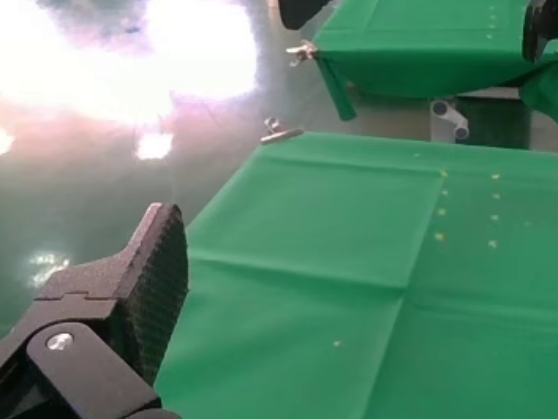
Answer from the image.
From the camera's point of view, is the spot at (492, 280) more than 60 cm away? Answer yes or no.
Answer: yes
what's the real distance the spot at (356, 323) to the spot at (449, 326)
No need to be exact.
Answer: 11 cm
I want to know how far the spot at (380, 383) is from the spot at (293, 181). No need to be exact.
Answer: 44 cm
Please estimate how far the spot at (400, 391) lies from the spot at (492, 280). No need to be exact.
Answer: 22 cm
The spot at (293, 181) or the spot at (351, 260), farther from camera?
Answer: the spot at (293, 181)
